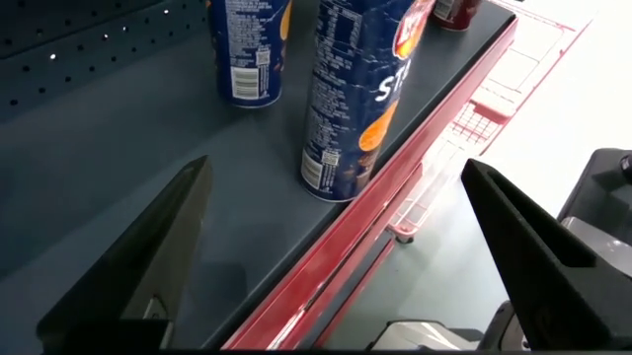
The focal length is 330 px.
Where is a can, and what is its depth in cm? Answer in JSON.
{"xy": [249, 29], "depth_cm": 28.9}
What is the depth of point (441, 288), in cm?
125.0
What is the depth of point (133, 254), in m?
0.081
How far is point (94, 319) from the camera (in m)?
0.065
